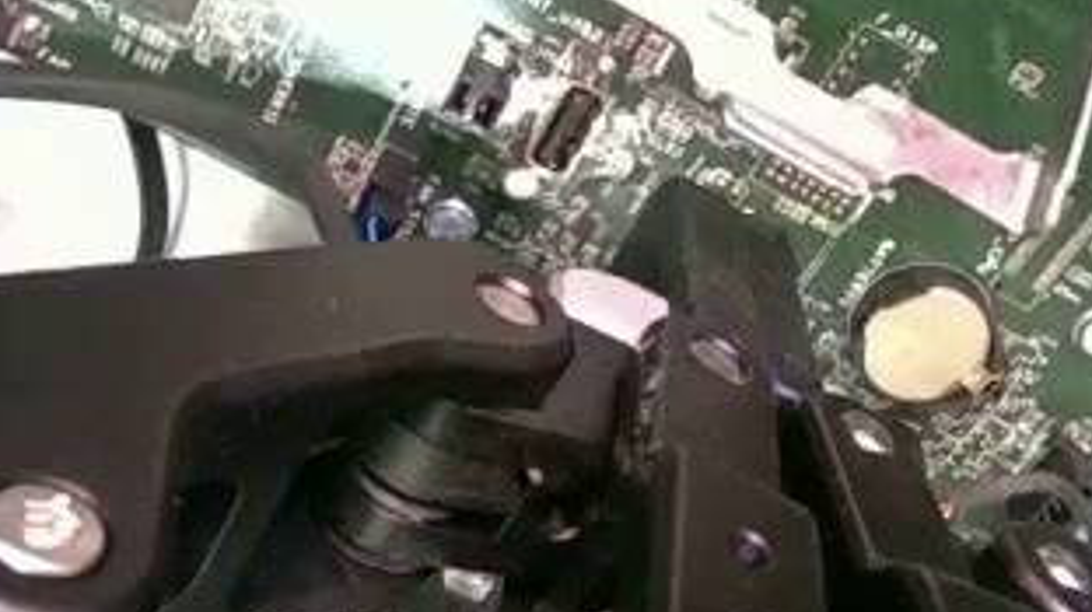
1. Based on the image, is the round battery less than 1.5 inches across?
yep
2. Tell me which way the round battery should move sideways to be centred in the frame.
left
